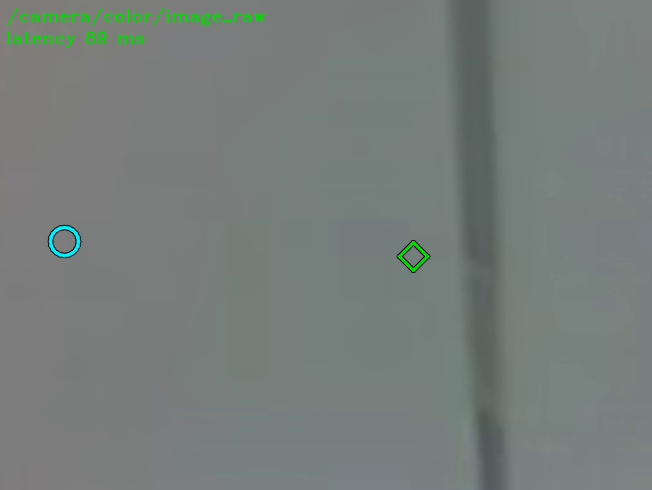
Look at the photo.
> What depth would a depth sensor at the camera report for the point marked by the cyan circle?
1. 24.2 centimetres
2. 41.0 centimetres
2.
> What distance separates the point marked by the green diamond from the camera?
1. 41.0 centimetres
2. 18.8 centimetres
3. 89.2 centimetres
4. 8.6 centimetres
1.
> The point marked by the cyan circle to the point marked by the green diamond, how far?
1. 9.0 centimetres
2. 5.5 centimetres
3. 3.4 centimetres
1.
